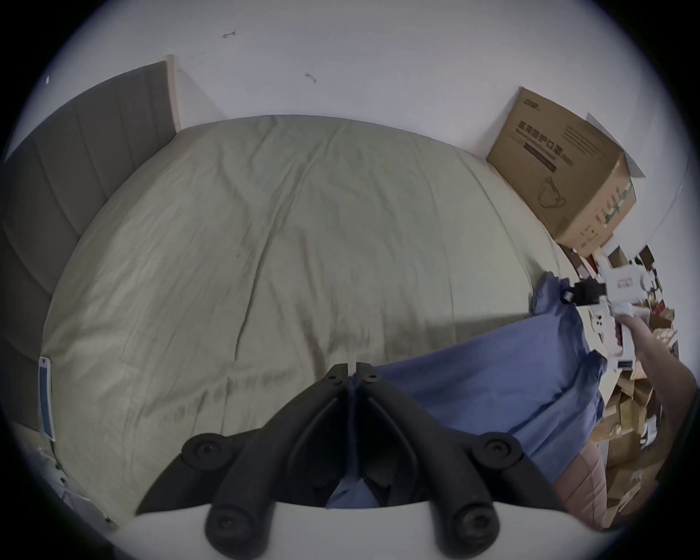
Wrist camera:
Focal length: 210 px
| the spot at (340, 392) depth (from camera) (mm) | 82 |
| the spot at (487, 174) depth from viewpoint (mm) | 662 |
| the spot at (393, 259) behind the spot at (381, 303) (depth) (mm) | 42 |
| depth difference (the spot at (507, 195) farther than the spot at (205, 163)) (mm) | 223 |
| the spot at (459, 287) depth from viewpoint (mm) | 279 |
